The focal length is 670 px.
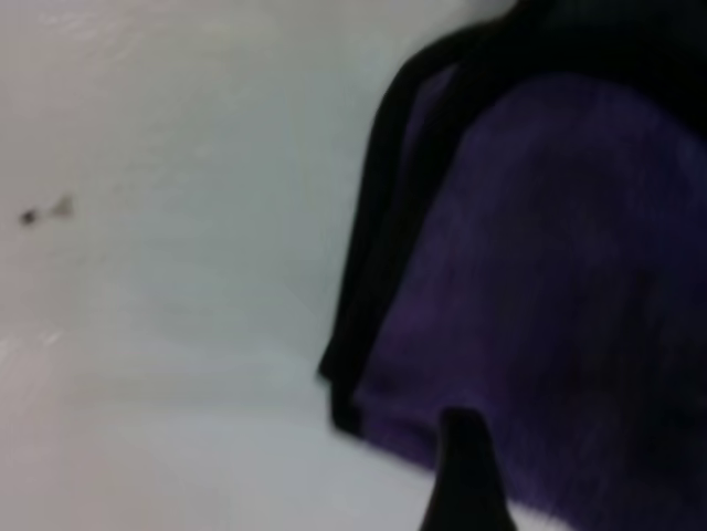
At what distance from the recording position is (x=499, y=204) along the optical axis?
0.159 meters

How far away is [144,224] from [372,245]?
0.069m

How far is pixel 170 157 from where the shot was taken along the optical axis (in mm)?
189

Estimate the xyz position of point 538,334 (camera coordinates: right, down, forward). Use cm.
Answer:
(4.6, 1.5, 16.2)

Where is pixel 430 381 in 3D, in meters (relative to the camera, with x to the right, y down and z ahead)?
(0.021, 0.028, 0.170)

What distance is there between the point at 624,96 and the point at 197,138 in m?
0.109

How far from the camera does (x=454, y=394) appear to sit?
0.169 metres

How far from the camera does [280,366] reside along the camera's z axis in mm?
195

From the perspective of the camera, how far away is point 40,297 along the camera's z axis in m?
0.203

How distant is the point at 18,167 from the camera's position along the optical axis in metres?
0.197

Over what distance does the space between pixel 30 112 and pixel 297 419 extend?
0.117 m

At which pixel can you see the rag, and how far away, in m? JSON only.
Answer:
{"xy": [551, 278], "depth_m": 0.159}

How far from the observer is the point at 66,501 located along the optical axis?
21.6cm

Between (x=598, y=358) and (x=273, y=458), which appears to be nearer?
(x=598, y=358)

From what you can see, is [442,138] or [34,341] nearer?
[442,138]

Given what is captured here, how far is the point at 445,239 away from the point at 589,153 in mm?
38

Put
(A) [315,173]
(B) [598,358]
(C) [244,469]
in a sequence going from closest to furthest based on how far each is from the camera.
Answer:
(B) [598,358] → (A) [315,173] → (C) [244,469]

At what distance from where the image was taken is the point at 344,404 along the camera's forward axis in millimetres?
177
